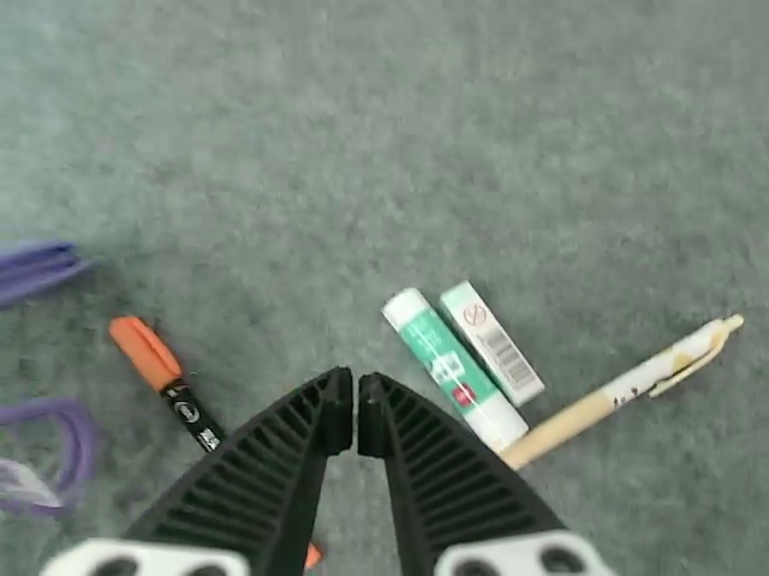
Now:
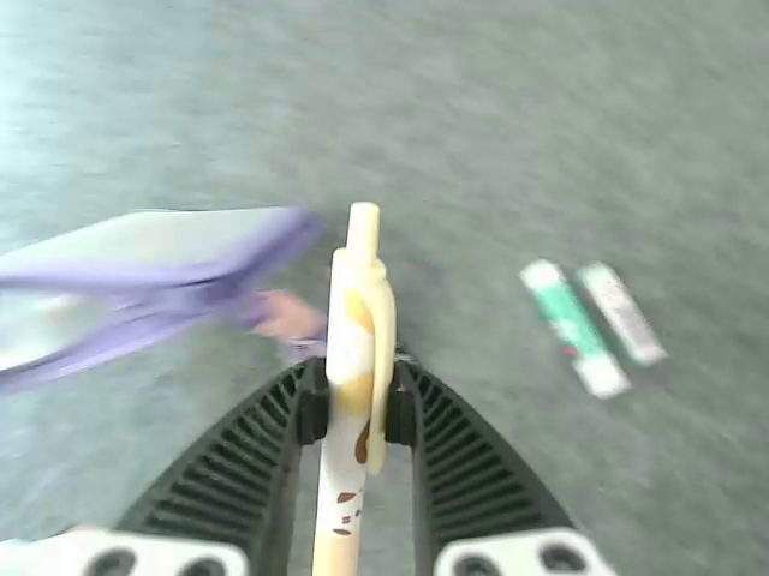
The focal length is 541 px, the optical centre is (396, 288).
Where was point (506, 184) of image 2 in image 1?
[345, 194]
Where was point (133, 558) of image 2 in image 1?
on the gripper
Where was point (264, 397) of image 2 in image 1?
on the gripper
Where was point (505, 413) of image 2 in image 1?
[357, 489]
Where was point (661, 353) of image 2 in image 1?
[540, 387]
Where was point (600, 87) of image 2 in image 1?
[448, 76]
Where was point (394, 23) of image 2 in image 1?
[203, 14]
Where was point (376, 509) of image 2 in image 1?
out of view
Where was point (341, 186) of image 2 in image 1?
[133, 212]
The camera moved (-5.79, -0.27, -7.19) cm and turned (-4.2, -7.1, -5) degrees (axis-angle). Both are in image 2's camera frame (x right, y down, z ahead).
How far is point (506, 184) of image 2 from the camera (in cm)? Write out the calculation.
Match in image 1: (345, 194)
Lens distortion: small
With the camera's turn undone = (345, 194) rotated by (4.2, 7.1, 5) degrees = (422, 152)
Parallax in x = 422 - 506 = -84 px
Pixels from centre = 422 - 396 = 26 px
Depth = (focal length × move right - pixels from centre × move ahead) / parallax = (541 × (-5.79) - 26 × (-7.19)) / (-84) = (-3132.39 - (-186.94)) / (-84) = -2945.45 / (-84) = 35.1 cm
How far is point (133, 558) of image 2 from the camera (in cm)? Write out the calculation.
Match in image 1: it moves with the camera, so can't triangulate
Estimated depth ≈ 7.1 cm
